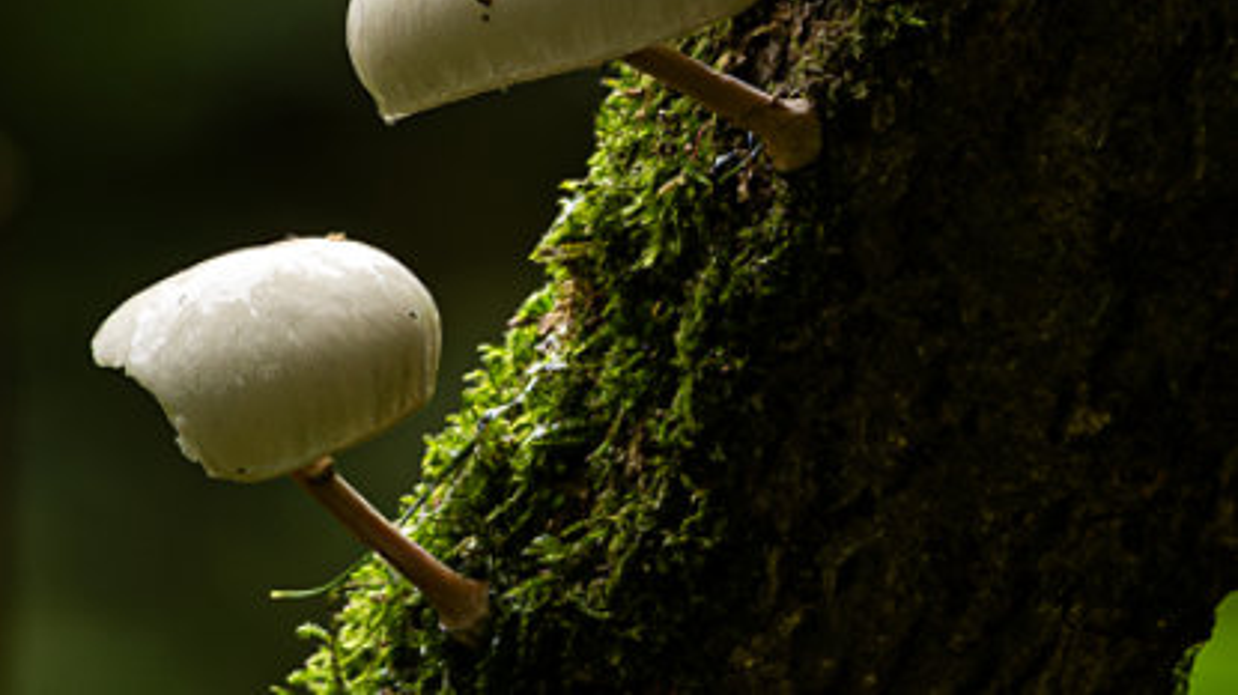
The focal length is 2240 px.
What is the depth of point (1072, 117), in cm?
24.3
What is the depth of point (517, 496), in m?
0.273
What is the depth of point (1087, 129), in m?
0.243
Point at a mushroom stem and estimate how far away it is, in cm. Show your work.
Pixel: (401, 553)
Edge pixels: (305, 466), (481, 624)
Size in pixels = sqrt((481 - 305)^2 + (624 - 466)^2) = 237 px
Real size ≈ 2.8 cm
Depth = focal length * real size / size in pixels = 2240 * 2.8 / 237 = 26.5 cm
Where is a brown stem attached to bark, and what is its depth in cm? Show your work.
Pixel: (738, 105)
Edge pixels: (633, 52), (818, 147)
Size in pixels = sqrt((818 - 633)^2 + (147 - 52)^2) = 208 px
Real size ≈ 2.4 cm
Depth = focal length * real size / size in pixels = 2240 * 2.4 / 208 = 25.8 cm
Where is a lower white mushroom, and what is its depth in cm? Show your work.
Pixel: (293, 380)
Edge pixels: (180, 272), (487, 586)
Size in pixels = sqrt((487 - 180)^2 + (586 - 272)^2) = 439 px
Real size ≈ 4.8 cm
Depth = focal length * real size / size in pixels = 2240 * 4.8 / 439 = 24.5 cm
